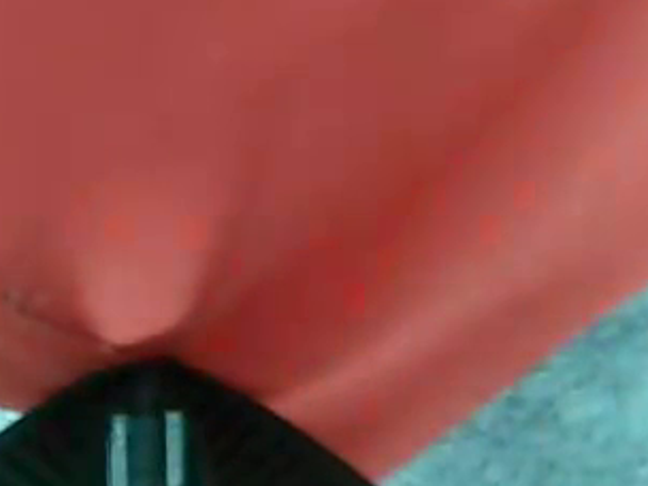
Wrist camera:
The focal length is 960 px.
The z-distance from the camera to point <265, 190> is 0.11 m.
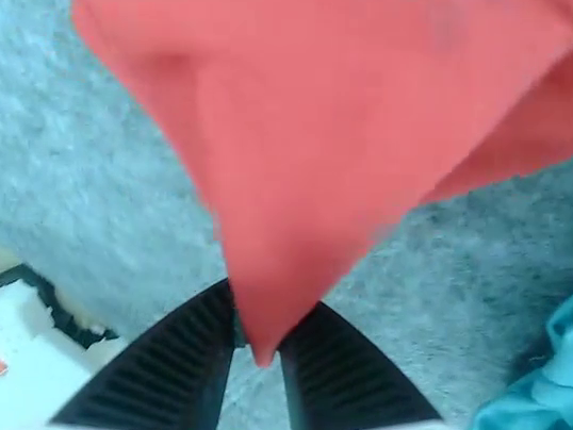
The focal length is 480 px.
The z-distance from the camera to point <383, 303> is 0.16 m.
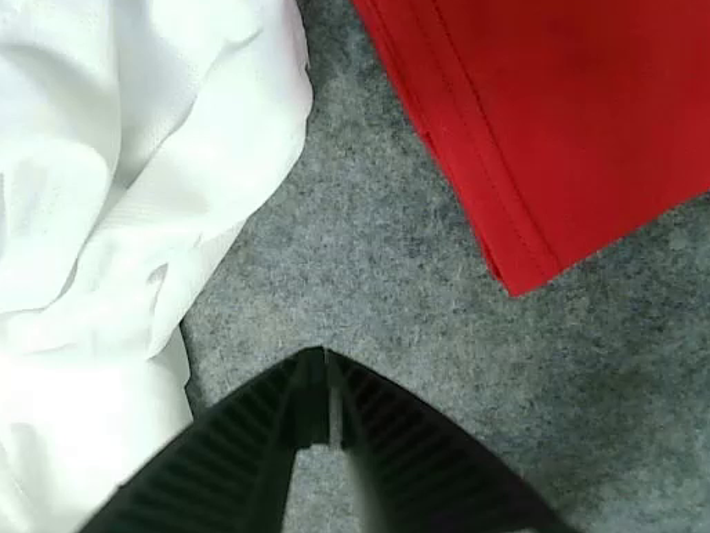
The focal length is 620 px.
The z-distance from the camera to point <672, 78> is 0.19 m.
